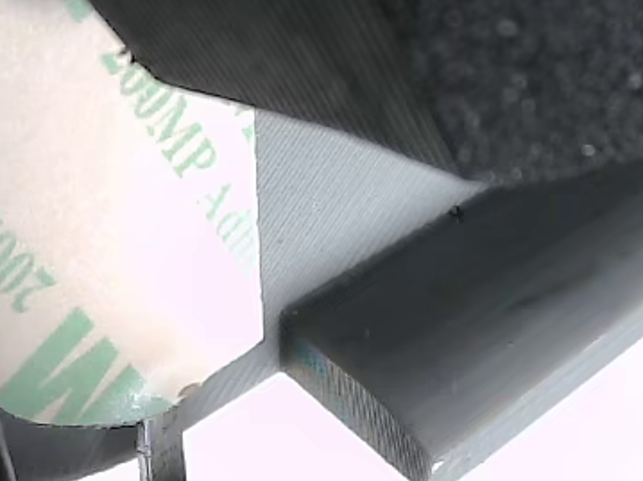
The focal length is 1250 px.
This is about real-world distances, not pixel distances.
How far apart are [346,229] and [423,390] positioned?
1.7 cm

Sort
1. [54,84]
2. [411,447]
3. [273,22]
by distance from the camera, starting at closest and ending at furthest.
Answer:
[273,22]
[54,84]
[411,447]

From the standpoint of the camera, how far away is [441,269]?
12.2 cm

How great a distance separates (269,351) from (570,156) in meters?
0.058

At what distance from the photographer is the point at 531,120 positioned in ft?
0.198

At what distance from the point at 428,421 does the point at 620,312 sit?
26 mm

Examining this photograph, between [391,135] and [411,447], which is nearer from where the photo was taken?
[391,135]

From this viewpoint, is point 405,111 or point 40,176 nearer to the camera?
point 405,111

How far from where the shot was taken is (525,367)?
0.378ft

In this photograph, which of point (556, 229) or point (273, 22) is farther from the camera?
point (556, 229)

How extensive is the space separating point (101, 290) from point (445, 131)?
43 mm

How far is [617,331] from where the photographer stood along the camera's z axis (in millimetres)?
122

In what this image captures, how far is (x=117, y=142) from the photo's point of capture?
0.290ft

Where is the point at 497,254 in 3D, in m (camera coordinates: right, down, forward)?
(0.018, 0.001, 0.124)

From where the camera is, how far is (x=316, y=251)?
4.49 inches

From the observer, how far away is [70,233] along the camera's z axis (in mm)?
90

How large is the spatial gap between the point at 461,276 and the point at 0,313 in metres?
0.050

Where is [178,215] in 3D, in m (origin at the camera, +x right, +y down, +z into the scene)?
(-0.011, -0.002, 0.097)

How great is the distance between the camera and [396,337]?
0.379 ft

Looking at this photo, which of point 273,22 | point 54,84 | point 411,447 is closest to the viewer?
point 273,22

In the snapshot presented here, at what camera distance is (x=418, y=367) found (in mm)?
113

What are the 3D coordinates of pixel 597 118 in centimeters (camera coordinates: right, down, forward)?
(1.4, -0.6, 6.1)

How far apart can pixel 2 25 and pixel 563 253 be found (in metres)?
0.069
